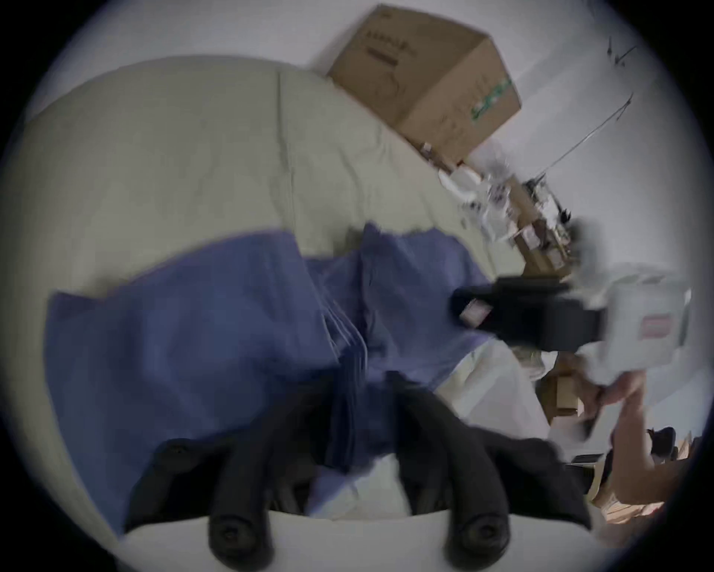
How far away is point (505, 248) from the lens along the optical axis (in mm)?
614

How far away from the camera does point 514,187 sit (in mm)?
1124

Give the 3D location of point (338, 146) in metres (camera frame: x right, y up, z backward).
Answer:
(-0.030, 0.229, -0.296)

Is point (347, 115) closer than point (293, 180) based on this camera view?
No

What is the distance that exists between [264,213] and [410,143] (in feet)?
2.08

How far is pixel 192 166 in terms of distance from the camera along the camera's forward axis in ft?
0.47

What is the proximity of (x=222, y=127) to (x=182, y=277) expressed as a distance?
0.23 m

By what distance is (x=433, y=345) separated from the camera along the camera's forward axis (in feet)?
0.54

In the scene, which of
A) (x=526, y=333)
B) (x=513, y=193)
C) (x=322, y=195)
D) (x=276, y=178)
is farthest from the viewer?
(x=513, y=193)

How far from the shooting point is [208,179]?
0.15 meters

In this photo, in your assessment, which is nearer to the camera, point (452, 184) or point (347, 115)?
point (347, 115)

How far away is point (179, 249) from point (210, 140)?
6.23 inches

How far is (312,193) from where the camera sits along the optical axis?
211 mm

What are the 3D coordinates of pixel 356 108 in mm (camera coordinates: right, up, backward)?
(-2, 524, -480)

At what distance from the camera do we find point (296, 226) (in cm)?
18.2

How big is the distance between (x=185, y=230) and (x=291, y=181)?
0.12 m

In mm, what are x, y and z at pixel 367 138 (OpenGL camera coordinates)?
(23, 320, -384)

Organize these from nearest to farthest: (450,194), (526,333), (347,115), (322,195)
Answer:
(526,333) < (322,195) < (347,115) < (450,194)

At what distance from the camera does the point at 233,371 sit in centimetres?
9.4

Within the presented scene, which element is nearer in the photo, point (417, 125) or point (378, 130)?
point (378, 130)

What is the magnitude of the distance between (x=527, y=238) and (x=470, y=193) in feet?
2.77

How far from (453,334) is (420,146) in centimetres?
70.0

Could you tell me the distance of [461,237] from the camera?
1.280ft
